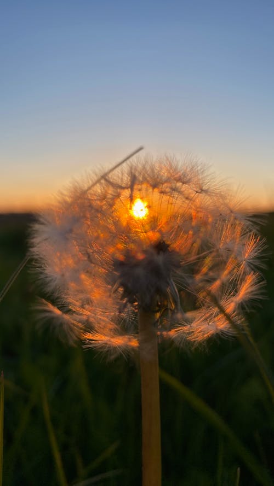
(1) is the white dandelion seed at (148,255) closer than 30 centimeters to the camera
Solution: Yes.
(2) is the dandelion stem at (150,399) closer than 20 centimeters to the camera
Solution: Yes.
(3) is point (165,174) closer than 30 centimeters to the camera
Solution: Yes.
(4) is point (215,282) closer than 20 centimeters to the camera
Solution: Yes.
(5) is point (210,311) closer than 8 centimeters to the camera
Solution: No.
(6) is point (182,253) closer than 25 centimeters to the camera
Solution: Yes.
